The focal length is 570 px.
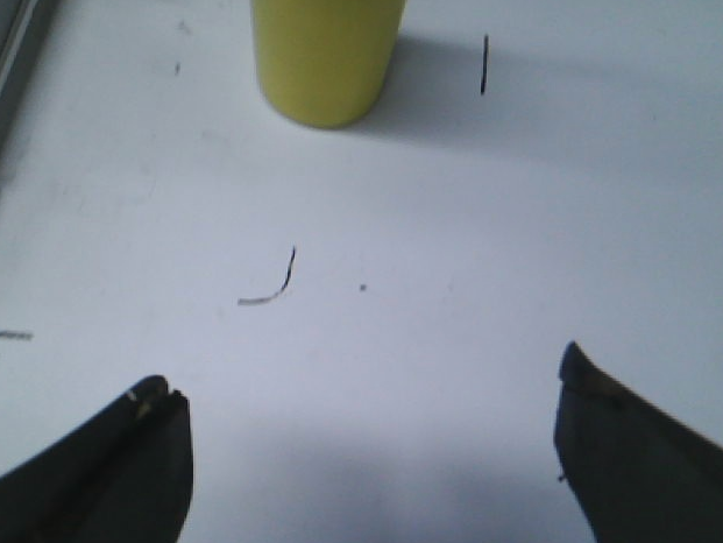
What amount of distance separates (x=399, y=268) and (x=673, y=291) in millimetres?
136

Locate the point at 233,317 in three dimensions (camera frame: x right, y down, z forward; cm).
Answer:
(-5.6, 2.0, 25.2)

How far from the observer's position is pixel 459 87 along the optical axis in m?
0.301

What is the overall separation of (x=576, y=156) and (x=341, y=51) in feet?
0.472

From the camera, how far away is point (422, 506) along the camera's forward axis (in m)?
0.242

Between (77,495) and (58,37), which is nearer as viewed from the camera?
(77,495)

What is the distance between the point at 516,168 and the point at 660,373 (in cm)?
11.9

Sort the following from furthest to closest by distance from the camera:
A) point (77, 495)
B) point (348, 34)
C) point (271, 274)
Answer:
point (271, 274) > point (348, 34) > point (77, 495)

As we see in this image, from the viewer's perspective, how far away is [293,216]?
0.268 meters

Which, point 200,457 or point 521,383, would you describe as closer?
point 200,457

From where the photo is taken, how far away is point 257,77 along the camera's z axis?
279mm

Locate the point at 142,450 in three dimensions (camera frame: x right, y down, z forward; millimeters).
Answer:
(-37, 30, 97)

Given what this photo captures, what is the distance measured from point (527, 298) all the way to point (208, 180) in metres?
0.160

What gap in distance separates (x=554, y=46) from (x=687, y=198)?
0.108 m

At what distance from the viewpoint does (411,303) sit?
26.4 cm

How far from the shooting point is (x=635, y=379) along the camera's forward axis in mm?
270

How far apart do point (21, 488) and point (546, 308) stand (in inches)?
9.36

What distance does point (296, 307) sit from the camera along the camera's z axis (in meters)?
0.257

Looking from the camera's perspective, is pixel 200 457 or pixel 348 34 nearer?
pixel 348 34

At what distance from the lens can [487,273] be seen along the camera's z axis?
0.899ft

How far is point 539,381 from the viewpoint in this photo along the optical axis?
26.3 cm

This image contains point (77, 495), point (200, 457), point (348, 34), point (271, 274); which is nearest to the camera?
point (77, 495)

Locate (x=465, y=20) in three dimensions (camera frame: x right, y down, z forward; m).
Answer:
(0.057, -0.138, 0.314)
